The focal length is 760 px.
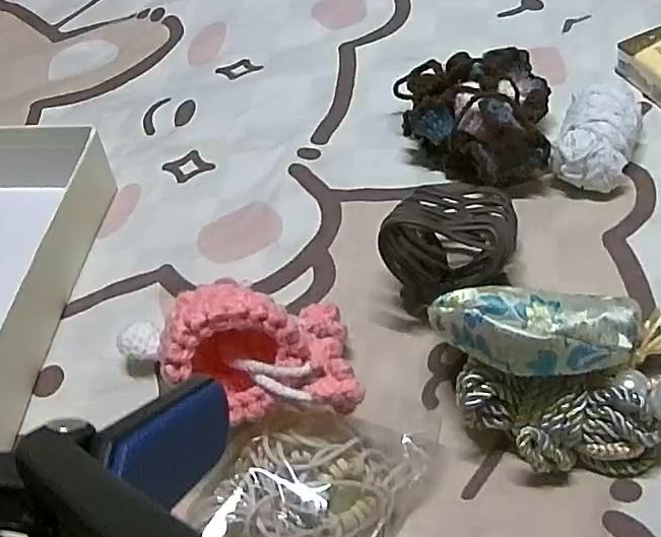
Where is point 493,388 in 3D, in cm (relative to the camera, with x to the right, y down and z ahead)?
(6.5, 4.9, 29.9)

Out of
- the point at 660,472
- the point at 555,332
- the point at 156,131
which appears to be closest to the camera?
the point at 555,332

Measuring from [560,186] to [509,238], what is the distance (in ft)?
0.278

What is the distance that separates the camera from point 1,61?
60.7 centimetres

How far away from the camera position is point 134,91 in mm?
539

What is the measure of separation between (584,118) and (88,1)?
458 millimetres

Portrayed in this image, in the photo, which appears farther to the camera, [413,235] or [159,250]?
[159,250]

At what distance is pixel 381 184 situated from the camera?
43.9cm

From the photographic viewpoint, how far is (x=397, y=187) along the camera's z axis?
0.436 meters

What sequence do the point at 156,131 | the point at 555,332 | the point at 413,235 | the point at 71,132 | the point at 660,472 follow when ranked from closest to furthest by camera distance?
the point at 555,332 < the point at 660,472 < the point at 413,235 < the point at 71,132 < the point at 156,131

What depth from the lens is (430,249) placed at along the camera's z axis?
34.8 cm

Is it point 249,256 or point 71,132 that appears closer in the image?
point 249,256

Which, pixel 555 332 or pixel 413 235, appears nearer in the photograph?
pixel 555 332

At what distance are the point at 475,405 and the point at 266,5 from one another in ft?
1.288

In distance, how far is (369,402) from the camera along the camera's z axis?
34.7 cm

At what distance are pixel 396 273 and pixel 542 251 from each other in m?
0.083

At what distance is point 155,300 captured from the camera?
15.82 inches

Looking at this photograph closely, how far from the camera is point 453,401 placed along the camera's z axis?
1.113 ft

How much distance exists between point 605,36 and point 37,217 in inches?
16.05

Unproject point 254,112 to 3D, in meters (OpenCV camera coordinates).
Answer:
(-0.052, -0.102, 0.496)

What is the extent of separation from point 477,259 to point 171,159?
232mm

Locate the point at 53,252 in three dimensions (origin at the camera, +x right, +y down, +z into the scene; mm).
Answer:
(-154, -6, 400)

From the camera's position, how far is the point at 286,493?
11.20 inches
